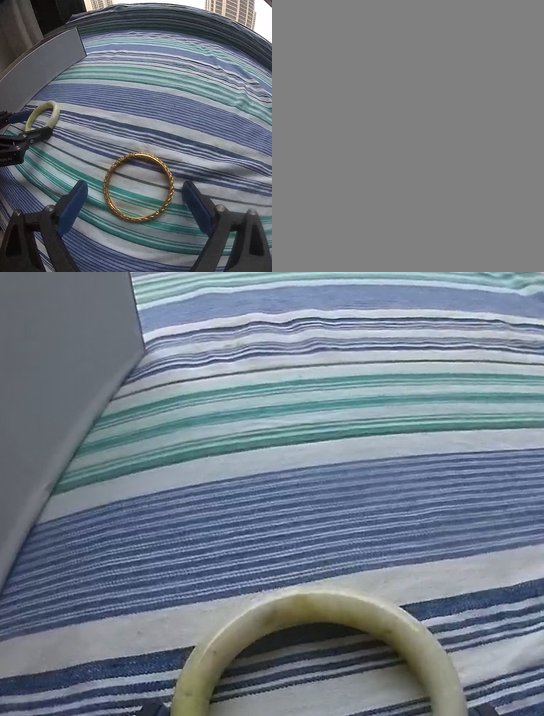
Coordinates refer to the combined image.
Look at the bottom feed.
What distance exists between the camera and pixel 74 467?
189 millimetres

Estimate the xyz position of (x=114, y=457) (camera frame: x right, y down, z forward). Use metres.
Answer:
(-0.070, -0.018, 0.191)

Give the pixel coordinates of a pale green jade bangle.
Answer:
(322, 607)

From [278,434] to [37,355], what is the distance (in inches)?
4.21

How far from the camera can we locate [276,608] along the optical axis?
0.123 metres

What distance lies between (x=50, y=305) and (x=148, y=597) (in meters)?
0.126

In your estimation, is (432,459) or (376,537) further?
(432,459)

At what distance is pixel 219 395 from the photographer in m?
0.215

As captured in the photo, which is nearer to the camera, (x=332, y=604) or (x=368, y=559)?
(x=332, y=604)

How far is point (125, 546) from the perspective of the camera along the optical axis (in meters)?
0.155

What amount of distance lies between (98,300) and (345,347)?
0.134m

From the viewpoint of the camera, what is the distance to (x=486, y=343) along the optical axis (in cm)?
25.3

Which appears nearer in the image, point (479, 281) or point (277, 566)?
point (277, 566)

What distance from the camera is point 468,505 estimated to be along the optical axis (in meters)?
0.160

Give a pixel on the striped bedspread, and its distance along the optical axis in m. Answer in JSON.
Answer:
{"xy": [395, 437], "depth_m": 0.189}

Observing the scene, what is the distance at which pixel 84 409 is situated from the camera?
0.655ft

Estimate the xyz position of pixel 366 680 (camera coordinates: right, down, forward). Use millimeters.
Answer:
(26, 51, 116)

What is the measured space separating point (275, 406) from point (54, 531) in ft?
0.360

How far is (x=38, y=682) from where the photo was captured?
12.1 centimetres
